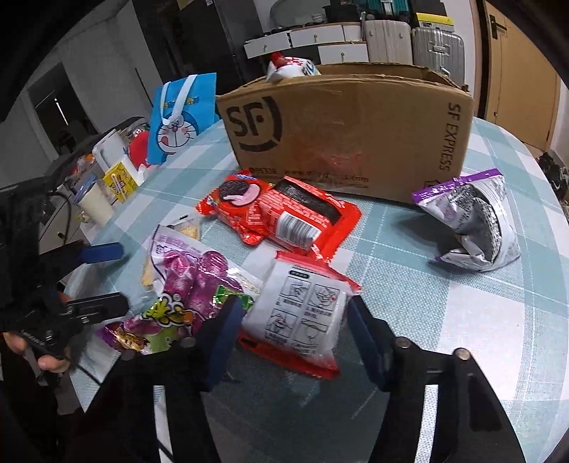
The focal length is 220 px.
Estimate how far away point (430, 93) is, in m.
0.095
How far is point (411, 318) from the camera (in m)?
0.126
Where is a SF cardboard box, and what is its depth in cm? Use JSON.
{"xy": [356, 132], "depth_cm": 14.6}
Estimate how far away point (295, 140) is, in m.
0.175
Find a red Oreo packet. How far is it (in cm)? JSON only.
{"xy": [277, 214], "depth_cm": 16.6}
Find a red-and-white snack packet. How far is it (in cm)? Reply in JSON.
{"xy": [302, 317], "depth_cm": 11.8}
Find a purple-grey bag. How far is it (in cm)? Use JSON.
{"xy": [477, 221], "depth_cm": 10.8}
